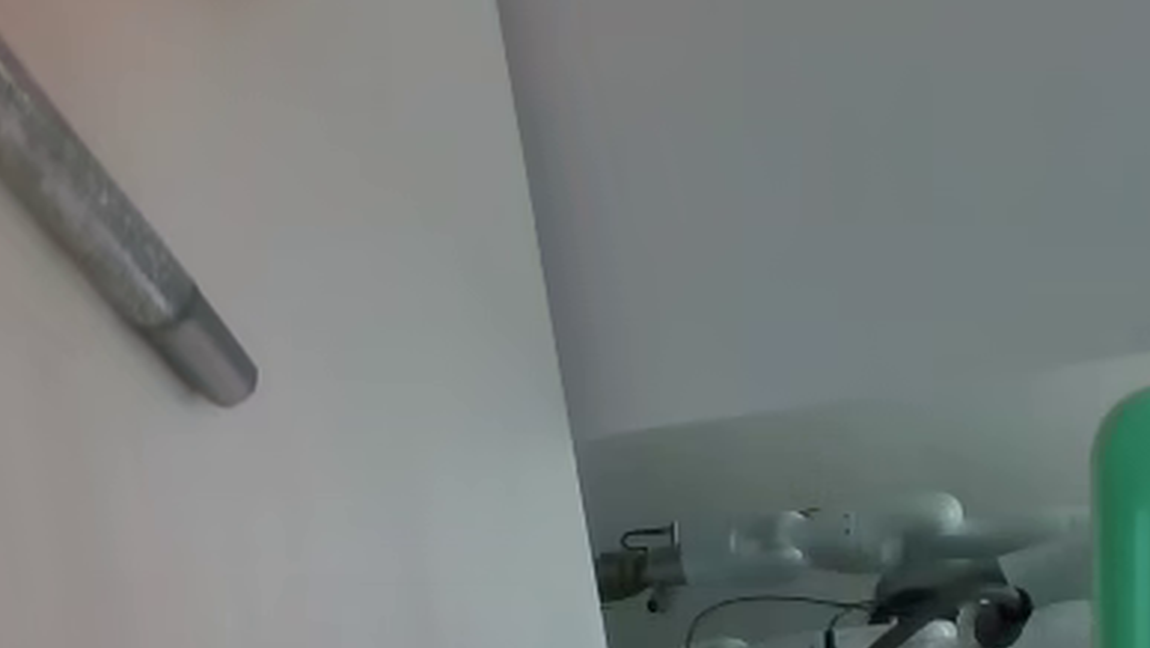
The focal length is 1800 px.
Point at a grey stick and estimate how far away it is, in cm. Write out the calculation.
Position in the image: (63, 197)
Edge pixels: (37, 224), (102, 168)
Size in the image = sqrt((102 - 37)**2 + (224 - 168)**2) = 86 px
True size ~ 1.5 cm
Depth = focal length * true size / size in the image = 1800 * 1.5 / 86 = 31.4 cm
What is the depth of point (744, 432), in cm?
253.7
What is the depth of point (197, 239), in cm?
39.9
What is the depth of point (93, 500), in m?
0.336
